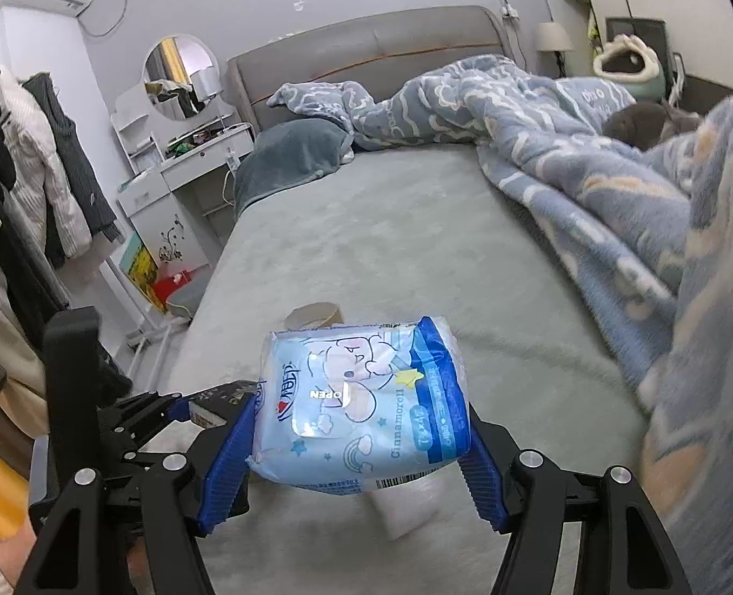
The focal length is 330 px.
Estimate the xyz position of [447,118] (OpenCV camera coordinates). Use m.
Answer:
(0.205, -0.445, 0.722)

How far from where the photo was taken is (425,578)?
0.130 m

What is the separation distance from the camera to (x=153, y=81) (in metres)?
1.285

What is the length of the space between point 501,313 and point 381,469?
9.11 inches

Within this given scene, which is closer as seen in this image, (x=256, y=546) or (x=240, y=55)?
(x=256, y=546)

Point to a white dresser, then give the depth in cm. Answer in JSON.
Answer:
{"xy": [180, 180], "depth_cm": 137.9}

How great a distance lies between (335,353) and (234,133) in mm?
1594

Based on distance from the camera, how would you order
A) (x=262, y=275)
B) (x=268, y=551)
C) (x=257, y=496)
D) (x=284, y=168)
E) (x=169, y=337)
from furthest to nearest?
(x=169, y=337) > (x=284, y=168) > (x=262, y=275) > (x=257, y=496) > (x=268, y=551)

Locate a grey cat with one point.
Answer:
(645,124)

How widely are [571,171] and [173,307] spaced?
145.6cm

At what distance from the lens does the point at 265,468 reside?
8.4cm

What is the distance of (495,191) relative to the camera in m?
0.498

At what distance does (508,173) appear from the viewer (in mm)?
440

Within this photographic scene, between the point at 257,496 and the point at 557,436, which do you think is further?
the point at 257,496

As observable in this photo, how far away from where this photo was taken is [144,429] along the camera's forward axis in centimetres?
16.9

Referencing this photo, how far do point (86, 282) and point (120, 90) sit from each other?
1232 mm

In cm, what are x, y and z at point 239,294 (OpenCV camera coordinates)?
(-18.5, -0.5, 45.9)

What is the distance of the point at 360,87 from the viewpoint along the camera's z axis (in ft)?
3.765

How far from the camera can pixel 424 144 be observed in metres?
0.877
